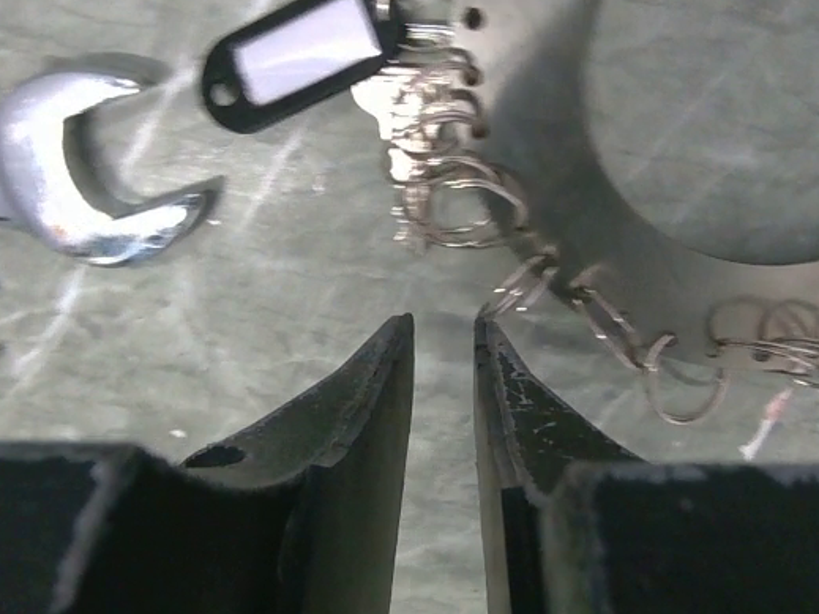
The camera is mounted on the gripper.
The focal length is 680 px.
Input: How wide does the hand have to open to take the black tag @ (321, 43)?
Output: 20 millimetres
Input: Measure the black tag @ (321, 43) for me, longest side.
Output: 49 millimetres
